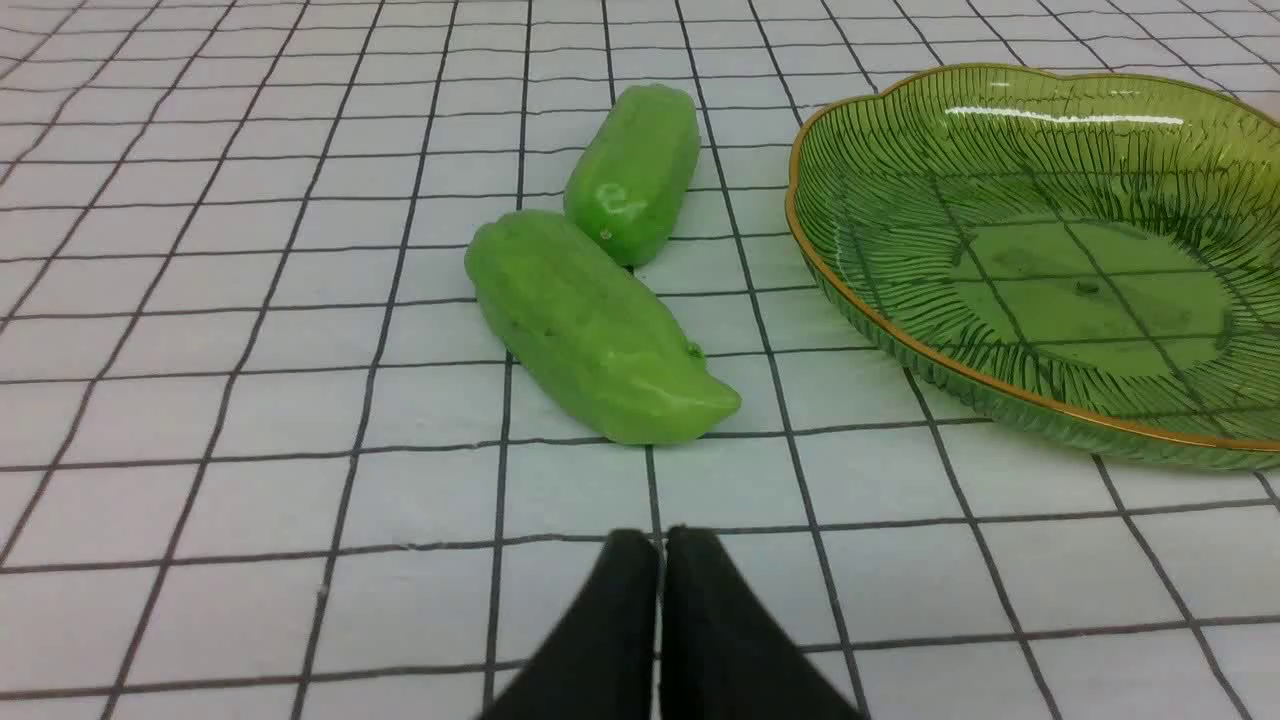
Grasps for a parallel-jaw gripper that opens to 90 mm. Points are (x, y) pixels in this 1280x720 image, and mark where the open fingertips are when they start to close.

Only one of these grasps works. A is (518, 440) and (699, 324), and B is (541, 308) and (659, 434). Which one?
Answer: A

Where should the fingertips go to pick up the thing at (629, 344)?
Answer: [[471, 406], [695, 319]]

